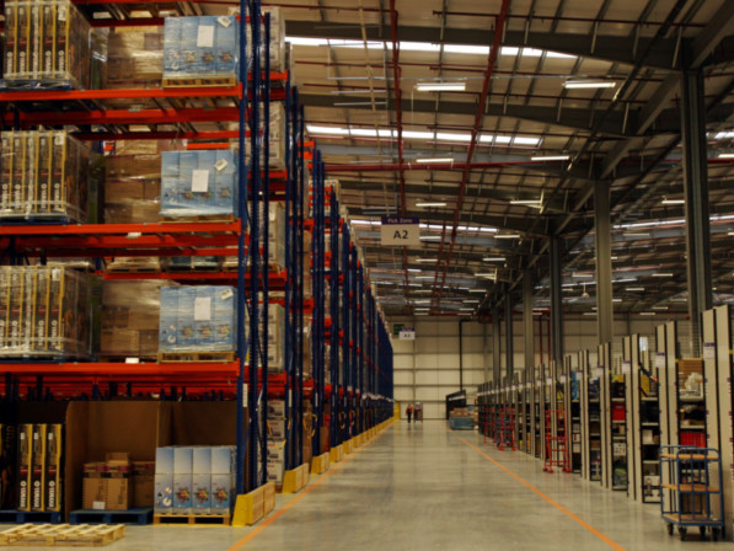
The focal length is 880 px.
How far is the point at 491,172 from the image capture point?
30075 millimetres

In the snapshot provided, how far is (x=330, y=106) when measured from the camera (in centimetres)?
2357

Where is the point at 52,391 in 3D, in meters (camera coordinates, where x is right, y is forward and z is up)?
(-6.20, 17.10, -2.29)

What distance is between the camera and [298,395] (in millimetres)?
14412

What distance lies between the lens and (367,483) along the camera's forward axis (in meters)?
15.9

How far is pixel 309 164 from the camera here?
56.0 ft

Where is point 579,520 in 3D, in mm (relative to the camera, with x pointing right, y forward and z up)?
(2696, 11269, -3113)

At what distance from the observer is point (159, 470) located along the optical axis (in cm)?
992

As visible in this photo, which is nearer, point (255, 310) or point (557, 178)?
point (255, 310)

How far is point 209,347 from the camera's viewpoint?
972 cm

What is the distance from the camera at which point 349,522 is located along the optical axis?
10820mm

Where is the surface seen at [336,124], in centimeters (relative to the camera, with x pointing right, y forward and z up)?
(-92, 2616, 448)

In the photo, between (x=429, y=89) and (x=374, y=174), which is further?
(x=374, y=174)

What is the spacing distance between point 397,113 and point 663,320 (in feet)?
148

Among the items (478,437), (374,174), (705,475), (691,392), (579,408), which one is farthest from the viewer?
(478,437)

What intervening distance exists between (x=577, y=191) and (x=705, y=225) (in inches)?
520

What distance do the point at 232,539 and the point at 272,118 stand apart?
20.7ft

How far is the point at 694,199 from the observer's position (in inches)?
745

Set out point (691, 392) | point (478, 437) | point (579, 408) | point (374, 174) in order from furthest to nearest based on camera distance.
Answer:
point (478, 437), point (374, 174), point (579, 408), point (691, 392)

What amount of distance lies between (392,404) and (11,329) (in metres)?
51.9

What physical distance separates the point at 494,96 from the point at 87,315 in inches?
615

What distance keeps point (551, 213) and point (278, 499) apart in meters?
23.0
